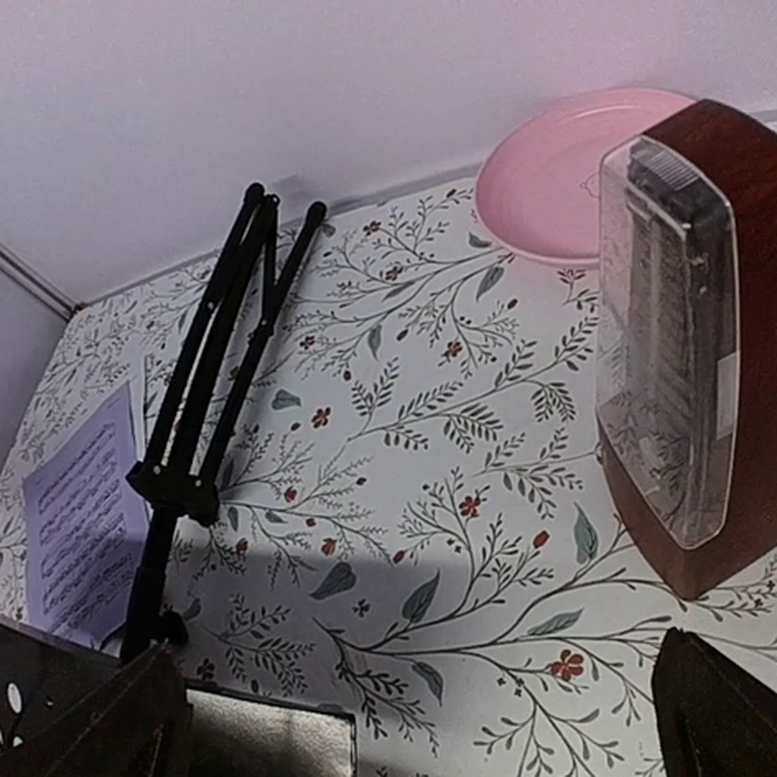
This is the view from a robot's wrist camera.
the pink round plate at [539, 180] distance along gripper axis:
0.383 meters
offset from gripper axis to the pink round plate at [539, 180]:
right 0.098 meters / up 0.062 meters
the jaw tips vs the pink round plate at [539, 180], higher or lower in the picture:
lower
